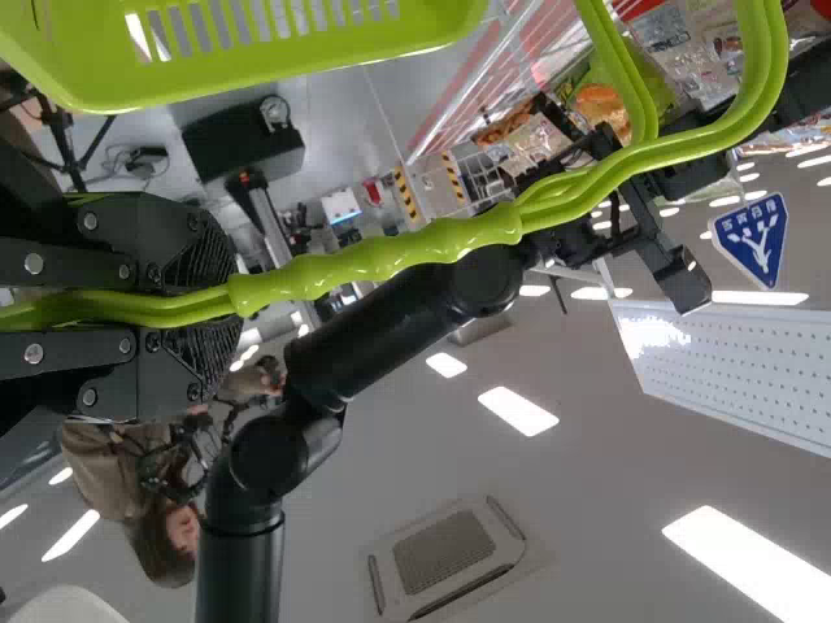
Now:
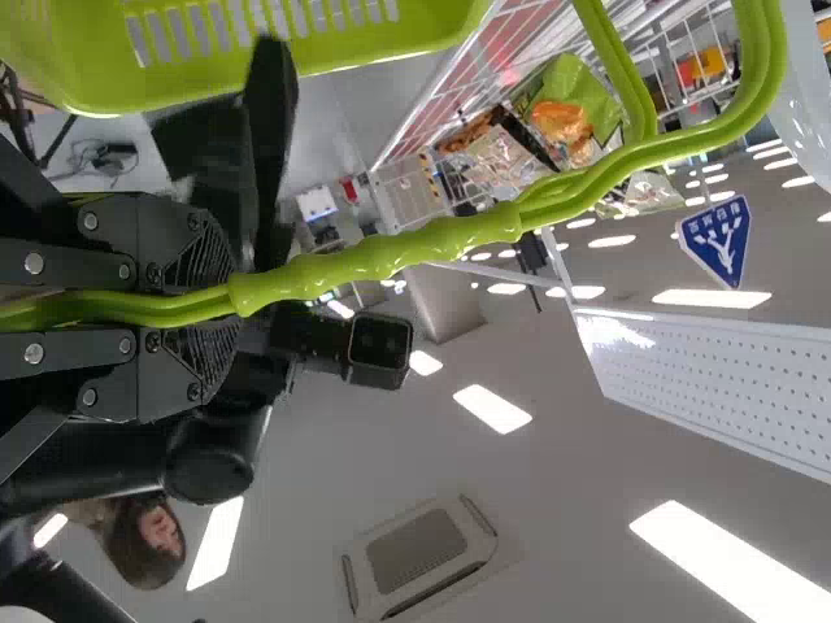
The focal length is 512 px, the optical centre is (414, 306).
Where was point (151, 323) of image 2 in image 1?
on the gripper
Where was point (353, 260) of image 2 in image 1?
moved
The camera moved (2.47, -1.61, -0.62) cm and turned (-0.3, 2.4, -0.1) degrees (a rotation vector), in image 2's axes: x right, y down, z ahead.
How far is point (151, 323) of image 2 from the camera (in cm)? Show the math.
Match in image 1: it moves with the camera, so can't triangulate
Depth: about 14.1 cm
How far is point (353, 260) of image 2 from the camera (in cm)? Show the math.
Match in image 1: it moved, so can't triangulate
Depth: about 14.5 cm
